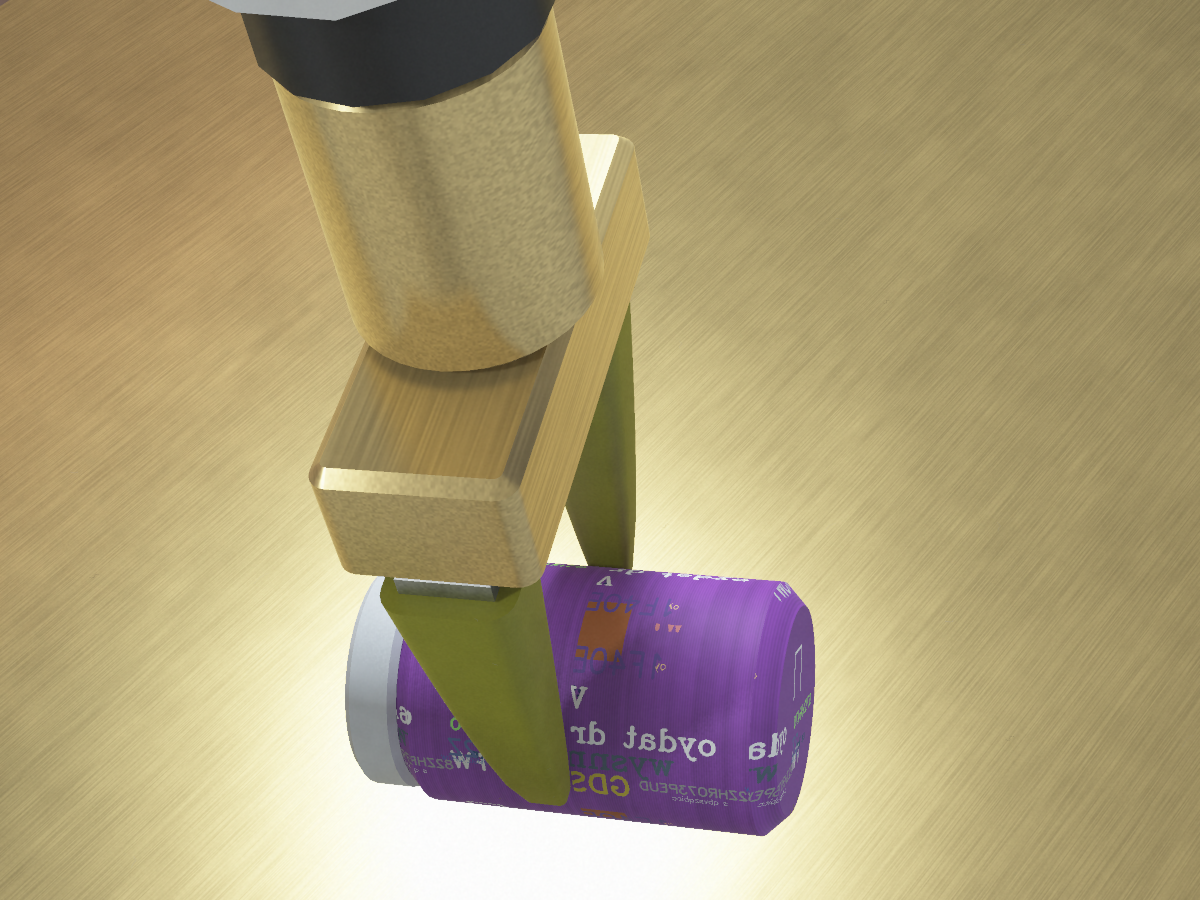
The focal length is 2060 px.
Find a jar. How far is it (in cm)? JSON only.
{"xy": [636, 701], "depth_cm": 53.7}
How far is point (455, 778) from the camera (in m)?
0.56
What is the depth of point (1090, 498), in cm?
79.9
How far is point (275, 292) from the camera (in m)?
0.87
